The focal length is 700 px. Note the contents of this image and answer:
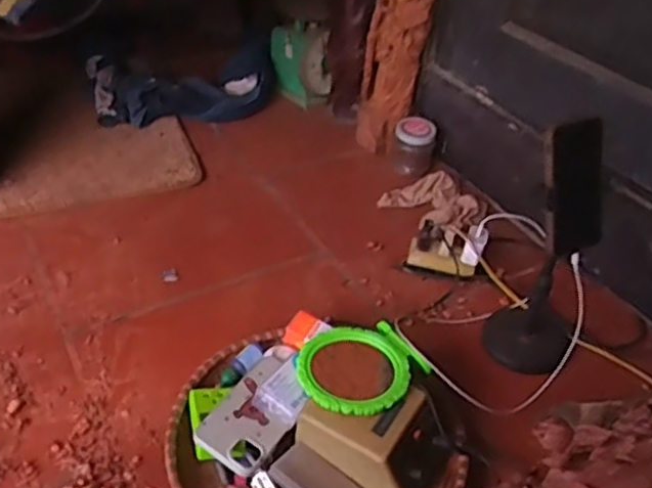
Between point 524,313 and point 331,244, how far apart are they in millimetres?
307

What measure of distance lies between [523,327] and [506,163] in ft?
1.129

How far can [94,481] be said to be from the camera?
759 millimetres

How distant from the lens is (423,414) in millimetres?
786

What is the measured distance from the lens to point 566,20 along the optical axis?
1023 millimetres

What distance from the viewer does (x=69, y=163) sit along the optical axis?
1203 mm

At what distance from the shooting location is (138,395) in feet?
2.808

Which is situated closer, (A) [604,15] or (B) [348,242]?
(A) [604,15]

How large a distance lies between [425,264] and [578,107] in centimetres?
32.5

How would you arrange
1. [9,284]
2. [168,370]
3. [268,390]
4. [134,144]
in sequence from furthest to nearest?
1. [134,144]
2. [9,284]
3. [168,370]
4. [268,390]

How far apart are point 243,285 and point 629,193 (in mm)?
546

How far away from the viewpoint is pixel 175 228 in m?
1.091

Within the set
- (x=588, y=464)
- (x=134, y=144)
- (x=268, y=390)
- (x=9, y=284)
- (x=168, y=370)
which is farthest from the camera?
(x=134, y=144)

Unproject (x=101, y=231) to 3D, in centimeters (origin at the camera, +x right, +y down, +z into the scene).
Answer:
(-35.0, -1.9, 107.9)

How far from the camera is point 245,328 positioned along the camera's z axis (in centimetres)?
92.4

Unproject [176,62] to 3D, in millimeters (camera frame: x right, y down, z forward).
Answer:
(-349, -422, 1616)

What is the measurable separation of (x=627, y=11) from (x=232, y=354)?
67.1cm

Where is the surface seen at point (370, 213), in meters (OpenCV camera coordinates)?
(0.072, -0.051, 1.161)

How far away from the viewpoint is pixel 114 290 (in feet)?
3.247

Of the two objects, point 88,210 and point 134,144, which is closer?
point 88,210

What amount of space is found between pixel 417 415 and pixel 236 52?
3.503 ft

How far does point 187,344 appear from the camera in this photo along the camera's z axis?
2.988 feet
